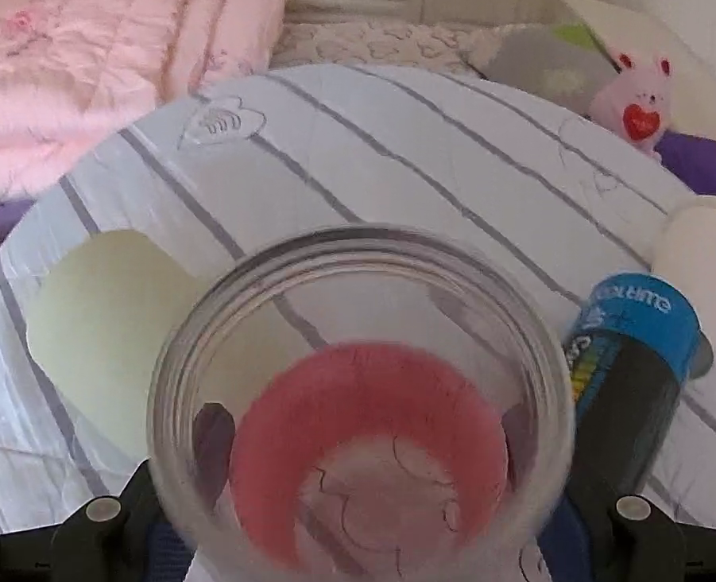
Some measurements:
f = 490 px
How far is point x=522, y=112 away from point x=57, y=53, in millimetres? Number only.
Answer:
843
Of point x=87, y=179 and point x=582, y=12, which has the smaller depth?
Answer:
point x=87, y=179
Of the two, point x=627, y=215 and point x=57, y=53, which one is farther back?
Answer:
point x=57, y=53
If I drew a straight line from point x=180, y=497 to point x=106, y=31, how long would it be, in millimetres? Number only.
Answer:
1004
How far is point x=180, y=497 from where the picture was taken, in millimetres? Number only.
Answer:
73
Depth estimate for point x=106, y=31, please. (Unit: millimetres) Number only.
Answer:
776
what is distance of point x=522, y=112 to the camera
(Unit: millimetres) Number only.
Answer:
366
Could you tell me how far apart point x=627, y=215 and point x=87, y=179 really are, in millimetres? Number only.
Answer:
373
